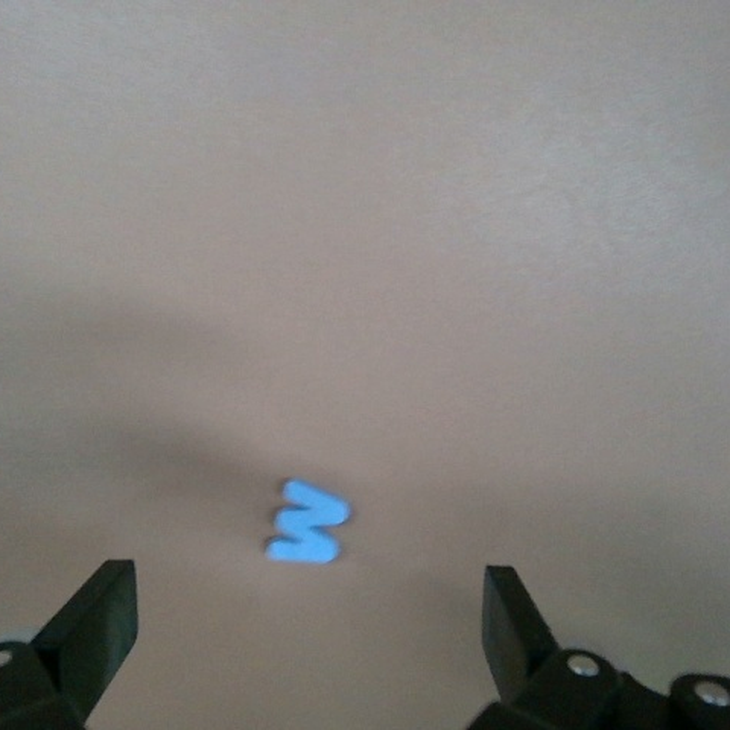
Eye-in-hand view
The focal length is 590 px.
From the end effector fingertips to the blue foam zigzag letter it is 110 mm.
